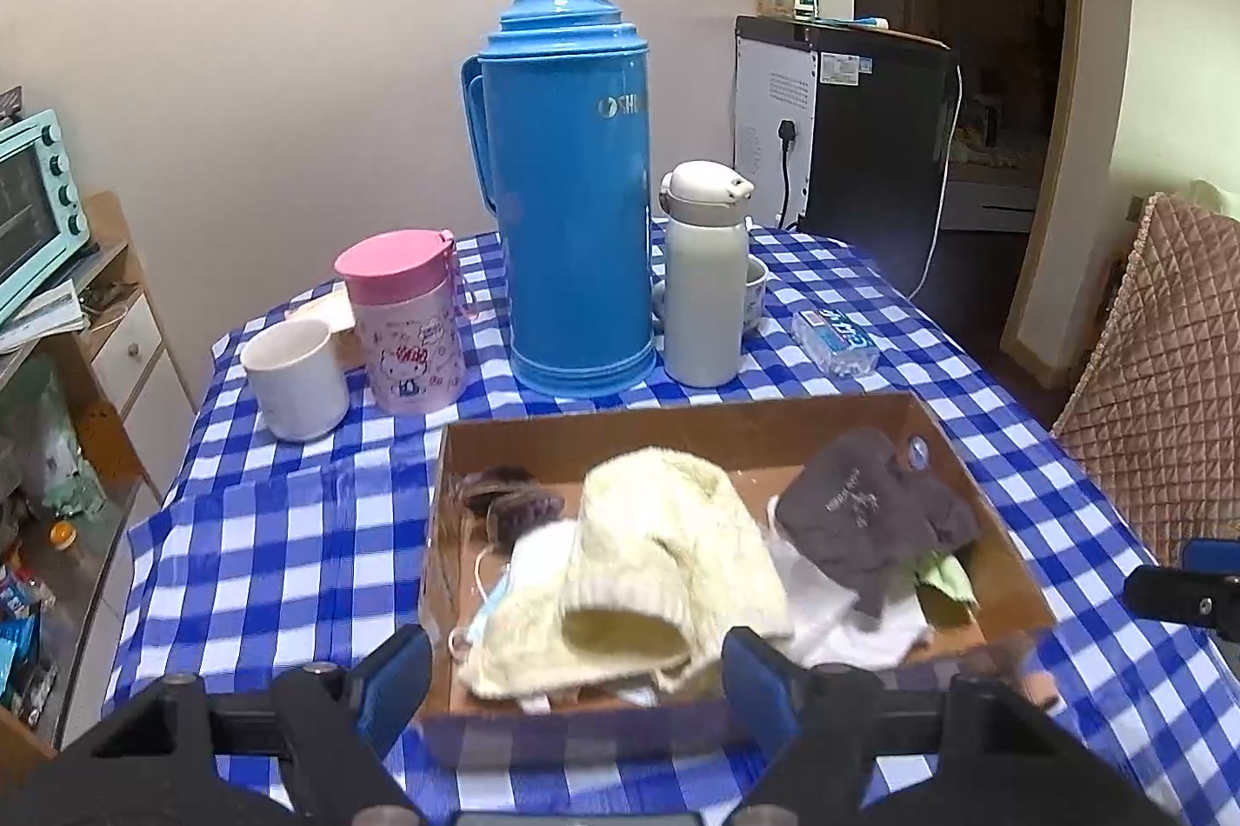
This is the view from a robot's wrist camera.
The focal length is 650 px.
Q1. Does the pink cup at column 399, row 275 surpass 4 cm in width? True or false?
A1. True

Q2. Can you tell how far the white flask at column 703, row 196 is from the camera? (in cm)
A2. 43.8

